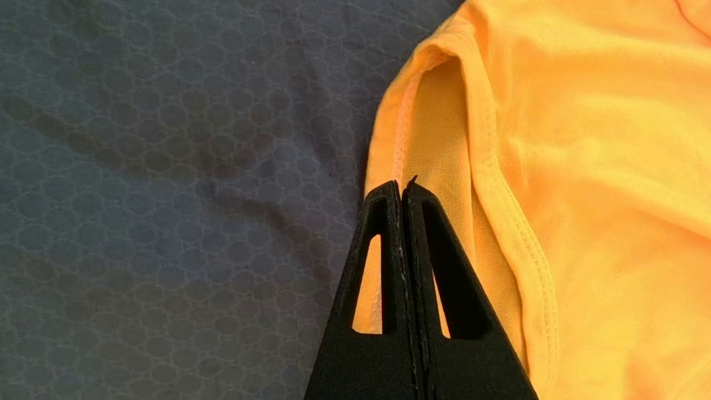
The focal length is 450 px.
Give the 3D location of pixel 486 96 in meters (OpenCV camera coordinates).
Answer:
(0.041, -0.032, 0.141)

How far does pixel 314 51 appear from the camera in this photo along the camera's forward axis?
0.150 metres

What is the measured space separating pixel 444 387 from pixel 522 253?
0.084 metres

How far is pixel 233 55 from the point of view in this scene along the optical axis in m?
0.143

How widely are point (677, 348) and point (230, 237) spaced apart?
0.553ft

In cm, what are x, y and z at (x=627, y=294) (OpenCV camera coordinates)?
(10.0, 3.5, 16.4)

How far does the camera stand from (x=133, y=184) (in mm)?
134

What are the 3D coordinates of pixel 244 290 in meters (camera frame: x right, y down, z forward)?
(-0.035, 0.029, 0.143)

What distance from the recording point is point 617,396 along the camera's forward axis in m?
0.163

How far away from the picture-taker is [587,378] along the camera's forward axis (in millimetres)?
160

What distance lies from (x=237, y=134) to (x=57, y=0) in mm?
61

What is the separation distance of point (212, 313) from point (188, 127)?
0.191 ft

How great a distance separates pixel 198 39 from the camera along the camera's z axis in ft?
0.458

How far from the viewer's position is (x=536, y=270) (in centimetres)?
14.8

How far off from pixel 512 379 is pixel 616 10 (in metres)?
0.146

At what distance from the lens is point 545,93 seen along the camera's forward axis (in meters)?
0.156

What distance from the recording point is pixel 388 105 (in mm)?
142

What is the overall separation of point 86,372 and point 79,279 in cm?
2.9
